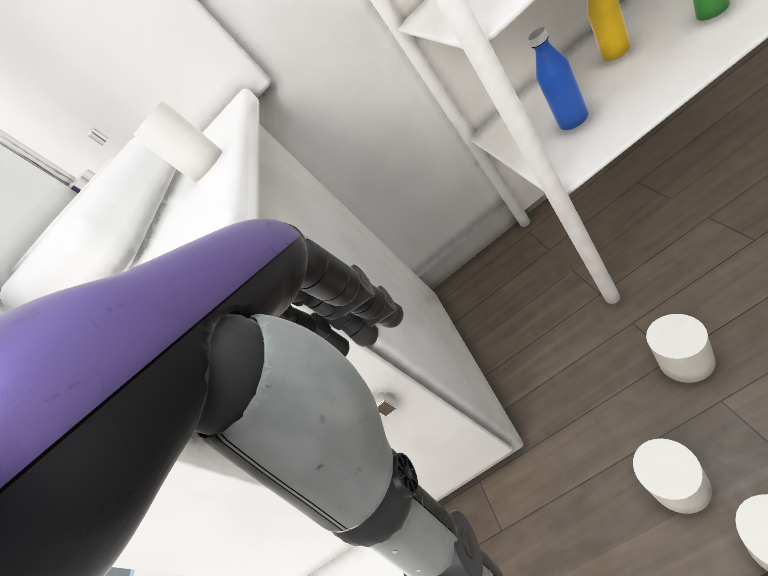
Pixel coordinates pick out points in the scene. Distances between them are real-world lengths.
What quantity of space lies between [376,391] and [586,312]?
26.98 inches

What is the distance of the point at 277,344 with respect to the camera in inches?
5.01

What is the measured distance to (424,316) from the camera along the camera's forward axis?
3.397 ft

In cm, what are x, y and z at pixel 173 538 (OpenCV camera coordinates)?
(-42.4, 50.4, 79.8)

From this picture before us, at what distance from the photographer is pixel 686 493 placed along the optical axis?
658mm

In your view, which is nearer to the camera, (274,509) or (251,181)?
(251,181)

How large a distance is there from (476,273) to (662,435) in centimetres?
72.7

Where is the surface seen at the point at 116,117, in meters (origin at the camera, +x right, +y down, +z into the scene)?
(-0.628, -0.400, 0.931)

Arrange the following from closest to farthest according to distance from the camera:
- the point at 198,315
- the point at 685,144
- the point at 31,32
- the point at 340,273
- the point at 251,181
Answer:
the point at 198,315 < the point at 340,273 < the point at 251,181 < the point at 31,32 < the point at 685,144

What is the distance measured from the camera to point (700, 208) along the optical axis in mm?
1025

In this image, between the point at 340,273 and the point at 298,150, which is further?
the point at 298,150

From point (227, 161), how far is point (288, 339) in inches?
19.39

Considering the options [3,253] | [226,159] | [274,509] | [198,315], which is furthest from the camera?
[274,509]

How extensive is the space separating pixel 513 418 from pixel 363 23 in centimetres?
106.9

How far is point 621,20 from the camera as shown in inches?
34.43

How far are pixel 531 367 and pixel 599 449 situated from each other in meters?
0.259

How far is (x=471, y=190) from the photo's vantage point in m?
1.327

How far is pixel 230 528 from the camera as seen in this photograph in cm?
83.0

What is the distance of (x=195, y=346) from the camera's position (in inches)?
4.31

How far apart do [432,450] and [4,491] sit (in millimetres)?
858

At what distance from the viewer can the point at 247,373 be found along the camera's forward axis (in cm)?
11.9

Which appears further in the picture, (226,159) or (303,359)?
(226,159)

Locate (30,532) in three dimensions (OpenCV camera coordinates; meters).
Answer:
(-0.062, 0.043, 0.069)
